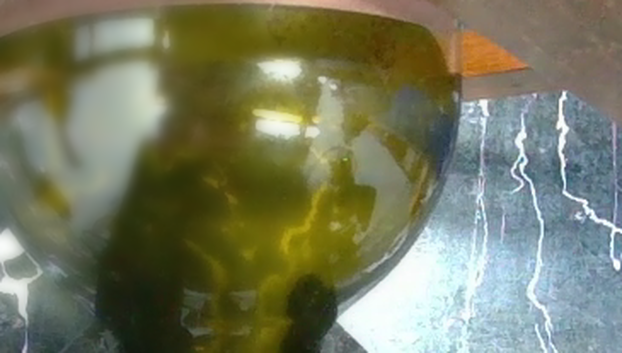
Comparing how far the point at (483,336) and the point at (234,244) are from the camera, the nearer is the point at (234,244).
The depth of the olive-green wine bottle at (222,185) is 9.2 centimeters.
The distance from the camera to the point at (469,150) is 21.3 centimeters.
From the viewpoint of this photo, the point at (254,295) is 9.9 centimeters away.
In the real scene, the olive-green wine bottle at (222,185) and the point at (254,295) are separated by 1.7 centimeters, point to point.
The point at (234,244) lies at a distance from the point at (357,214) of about 1.7 centimeters.
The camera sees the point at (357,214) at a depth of 10.0 centimeters.
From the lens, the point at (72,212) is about 9.8 centimeters away.
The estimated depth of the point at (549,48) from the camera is 9.4 centimeters.
